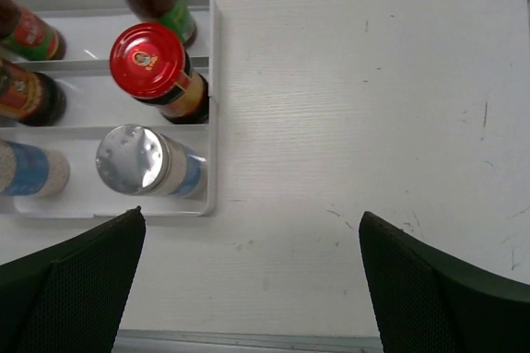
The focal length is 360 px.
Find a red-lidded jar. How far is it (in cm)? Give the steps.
Position in the image: (151, 67)
Edge pixels: (145, 104), (183, 47)
Apparent size = √((183 - 145)² + (104 - 47)²) = 69 px
Physical size ≈ 6.0 cm
Distance = focal length × physical size / apparent size = 360 × 6.0 / 69 = 31.3 cm
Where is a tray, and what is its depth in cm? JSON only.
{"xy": [90, 19], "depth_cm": 45.8}
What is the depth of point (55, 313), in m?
0.089
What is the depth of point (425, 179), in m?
0.418
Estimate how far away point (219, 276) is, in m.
0.430
